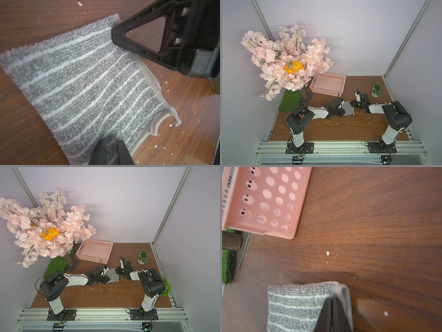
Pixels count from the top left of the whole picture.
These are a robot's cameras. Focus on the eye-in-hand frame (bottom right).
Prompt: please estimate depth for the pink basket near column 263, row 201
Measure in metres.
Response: 0.115 metres from the camera.

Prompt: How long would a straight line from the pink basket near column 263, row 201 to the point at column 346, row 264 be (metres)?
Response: Around 0.125 metres, point to point.

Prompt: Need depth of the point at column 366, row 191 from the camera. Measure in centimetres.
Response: The depth is 10.2 centimetres.

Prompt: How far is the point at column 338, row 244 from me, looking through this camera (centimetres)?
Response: About 11.4 centimetres.

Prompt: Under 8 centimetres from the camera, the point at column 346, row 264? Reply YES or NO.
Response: NO

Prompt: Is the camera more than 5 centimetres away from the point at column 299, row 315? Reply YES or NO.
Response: YES

